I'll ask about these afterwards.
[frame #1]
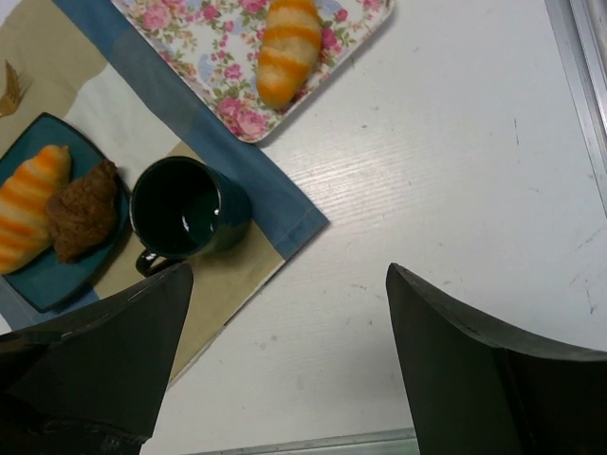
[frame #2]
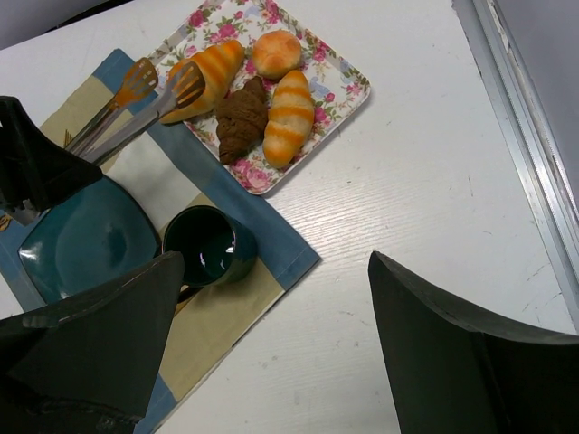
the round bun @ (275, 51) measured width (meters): 0.069
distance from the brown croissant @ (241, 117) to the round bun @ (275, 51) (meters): 0.103
